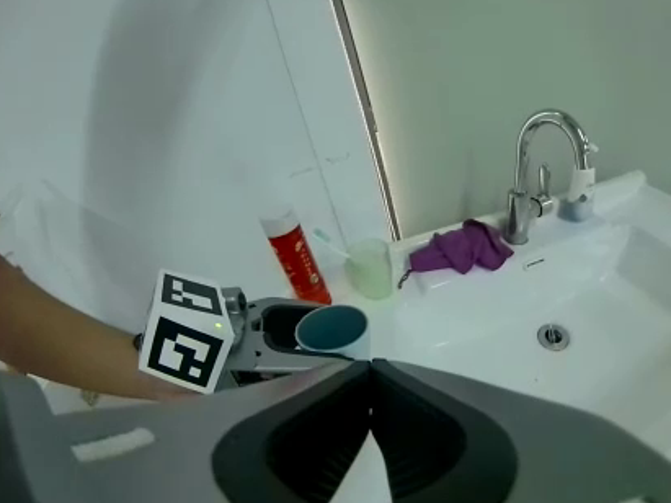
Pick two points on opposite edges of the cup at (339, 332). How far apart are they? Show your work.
True span ≈ 7.9 cm
Edges: (296, 332), (368, 332)
Apparent span = 368 − 296 = 72 px
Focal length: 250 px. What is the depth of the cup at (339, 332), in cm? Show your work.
Depth = focal length × true span ÷ apparent span = 250 × 7.9 ÷ 72 = 27.4 cm
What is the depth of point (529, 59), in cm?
46.6
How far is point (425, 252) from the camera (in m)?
0.456
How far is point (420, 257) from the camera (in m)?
0.453
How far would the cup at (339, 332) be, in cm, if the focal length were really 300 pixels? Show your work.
Depth = focal length × true span ÷ apparent span = 300 × 7.9 ÷ 72 = 32.9 cm
